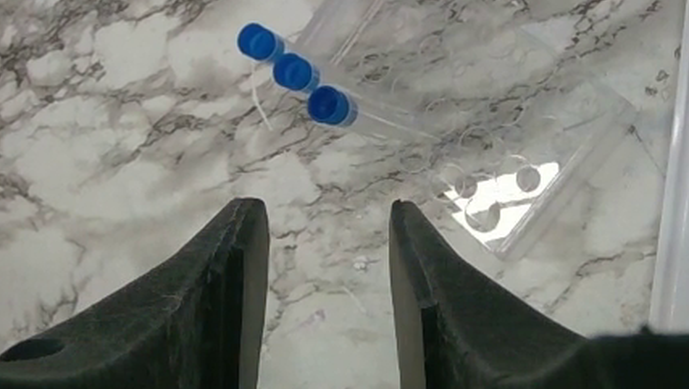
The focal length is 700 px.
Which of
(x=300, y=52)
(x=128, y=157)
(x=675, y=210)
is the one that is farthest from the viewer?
(x=128, y=157)

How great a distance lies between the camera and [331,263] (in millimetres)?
337

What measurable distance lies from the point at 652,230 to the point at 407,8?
0.15 metres

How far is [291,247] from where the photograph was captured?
347 millimetres

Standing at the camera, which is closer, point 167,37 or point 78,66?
point 167,37

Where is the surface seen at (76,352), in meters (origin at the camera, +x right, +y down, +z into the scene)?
(-0.027, 0.016, 0.073)

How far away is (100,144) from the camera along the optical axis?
0.41m

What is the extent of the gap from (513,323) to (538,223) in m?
0.22

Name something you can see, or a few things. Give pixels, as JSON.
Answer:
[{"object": "clear blue-capped tubes", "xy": [296, 71]}]

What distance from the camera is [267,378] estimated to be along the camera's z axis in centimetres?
34.9

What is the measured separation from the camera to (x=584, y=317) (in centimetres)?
28.4

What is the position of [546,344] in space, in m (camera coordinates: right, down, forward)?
(0.021, 0.016, 0.076)

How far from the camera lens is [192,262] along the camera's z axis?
4.26 inches

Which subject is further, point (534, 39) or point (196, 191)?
point (196, 191)

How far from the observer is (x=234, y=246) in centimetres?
11.4

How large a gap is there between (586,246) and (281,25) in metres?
0.18

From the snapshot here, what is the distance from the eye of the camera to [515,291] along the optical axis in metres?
0.30

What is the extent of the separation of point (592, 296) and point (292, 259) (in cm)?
14.0
